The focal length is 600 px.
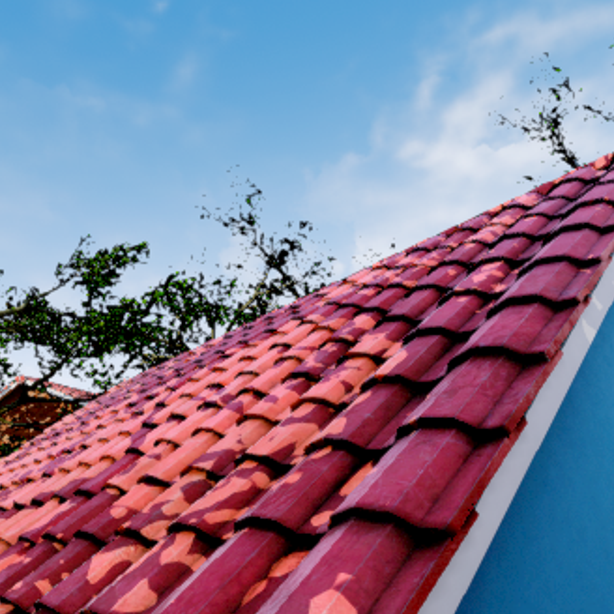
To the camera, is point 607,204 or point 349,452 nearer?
point 349,452

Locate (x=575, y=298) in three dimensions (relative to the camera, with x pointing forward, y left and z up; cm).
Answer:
(267, -122, 3)

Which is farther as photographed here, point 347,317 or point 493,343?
point 347,317

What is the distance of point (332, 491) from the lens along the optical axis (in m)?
2.25

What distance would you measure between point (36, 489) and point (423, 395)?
4435mm

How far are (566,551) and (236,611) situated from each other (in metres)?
1.59

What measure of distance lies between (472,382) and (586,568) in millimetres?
1208

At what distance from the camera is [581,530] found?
107 inches

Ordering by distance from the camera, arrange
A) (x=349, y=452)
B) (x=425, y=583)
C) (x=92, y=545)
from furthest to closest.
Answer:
(x=92, y=545) → (x=349, y=452) → (x=425, y=583)

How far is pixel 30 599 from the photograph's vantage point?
294 centimetres

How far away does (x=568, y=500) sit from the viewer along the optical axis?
2.73 meters

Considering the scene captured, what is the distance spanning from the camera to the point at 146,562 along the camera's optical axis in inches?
94.7

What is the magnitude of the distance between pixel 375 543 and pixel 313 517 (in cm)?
51

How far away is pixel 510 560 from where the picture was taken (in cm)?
229

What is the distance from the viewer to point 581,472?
9.48 ft

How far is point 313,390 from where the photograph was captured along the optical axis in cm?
331

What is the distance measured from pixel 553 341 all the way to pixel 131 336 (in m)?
14.7

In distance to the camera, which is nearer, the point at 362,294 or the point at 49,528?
the point at 49,528

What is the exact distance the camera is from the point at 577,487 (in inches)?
111

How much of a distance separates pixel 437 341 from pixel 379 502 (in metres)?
1.43

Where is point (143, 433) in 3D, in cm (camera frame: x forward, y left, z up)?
(533, 145, -115)

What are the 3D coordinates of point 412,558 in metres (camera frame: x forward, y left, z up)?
(1.61, -0.30, -0.71)

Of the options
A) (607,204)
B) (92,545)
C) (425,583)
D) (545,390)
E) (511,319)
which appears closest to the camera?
(425,583)
